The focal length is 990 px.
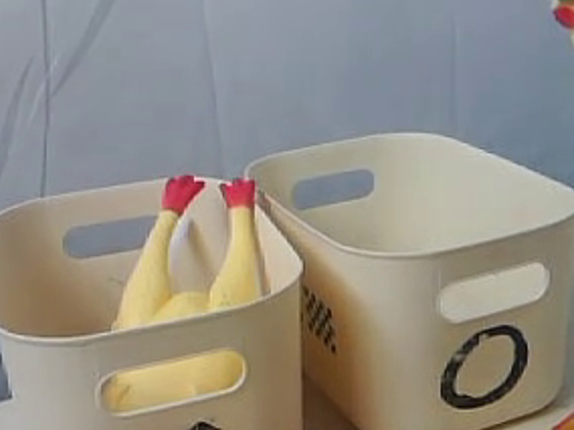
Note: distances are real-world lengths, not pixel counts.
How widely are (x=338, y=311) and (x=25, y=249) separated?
0.760ft

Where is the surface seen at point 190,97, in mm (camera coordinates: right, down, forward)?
(-84, -103, 881)

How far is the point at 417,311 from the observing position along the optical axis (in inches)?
23.38

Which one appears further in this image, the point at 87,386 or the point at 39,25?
the point at 39,25

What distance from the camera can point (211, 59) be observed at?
34.49 inches

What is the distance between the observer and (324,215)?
824 millimetres

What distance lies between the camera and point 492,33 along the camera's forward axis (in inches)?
39.02

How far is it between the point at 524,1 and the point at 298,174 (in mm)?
343

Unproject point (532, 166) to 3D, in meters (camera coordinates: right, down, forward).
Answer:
(0.265, -0.052, 1.068)

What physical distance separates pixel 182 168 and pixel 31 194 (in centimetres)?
13.5

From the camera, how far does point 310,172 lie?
31.85 inches

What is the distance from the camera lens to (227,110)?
90.0 cm

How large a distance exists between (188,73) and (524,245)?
380mm

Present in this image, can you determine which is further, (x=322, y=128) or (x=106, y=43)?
(x=322, y=128)

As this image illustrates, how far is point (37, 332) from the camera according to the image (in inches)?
27.35

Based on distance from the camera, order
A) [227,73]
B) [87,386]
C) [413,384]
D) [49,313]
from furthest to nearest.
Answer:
1. [227,73]
2. [49,313]
3. [413,384]
4. [87,386]

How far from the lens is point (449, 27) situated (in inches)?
38.16

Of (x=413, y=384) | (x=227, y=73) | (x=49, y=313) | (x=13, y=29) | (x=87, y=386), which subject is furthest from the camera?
(x=227, y=73)

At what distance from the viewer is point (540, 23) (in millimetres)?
1008

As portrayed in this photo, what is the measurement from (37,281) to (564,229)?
1.195 feet

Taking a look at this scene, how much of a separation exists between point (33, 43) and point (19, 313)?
0.840ft

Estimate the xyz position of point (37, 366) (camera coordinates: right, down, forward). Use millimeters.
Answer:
(-129, 79, 517)

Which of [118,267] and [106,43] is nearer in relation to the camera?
[118,267]
